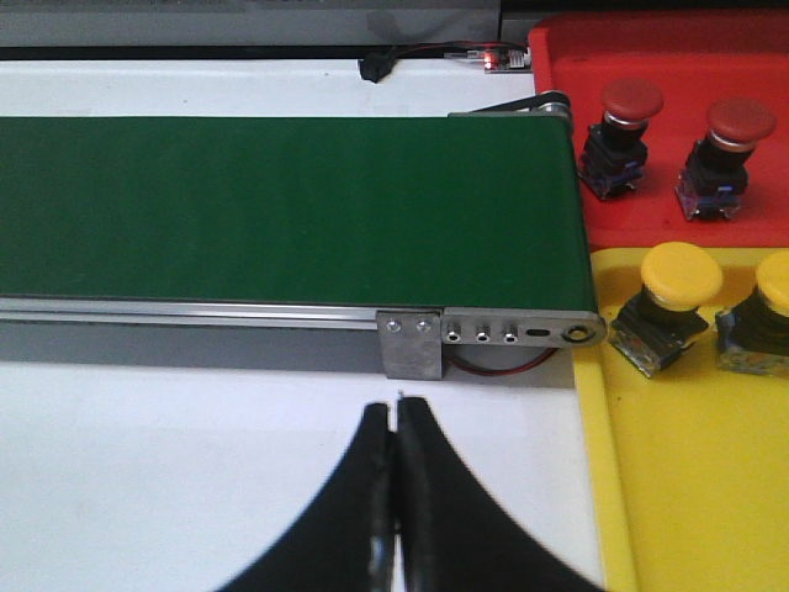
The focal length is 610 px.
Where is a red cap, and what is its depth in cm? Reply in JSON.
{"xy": [631, 99], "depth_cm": 38.3}
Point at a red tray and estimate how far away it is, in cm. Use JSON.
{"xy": [705, 56], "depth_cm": 52.0}
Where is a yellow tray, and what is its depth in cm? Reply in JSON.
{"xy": [688, 443], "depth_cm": 32.6}
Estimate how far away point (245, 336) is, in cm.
38.8
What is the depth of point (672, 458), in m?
0.321
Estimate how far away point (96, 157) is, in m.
0.392
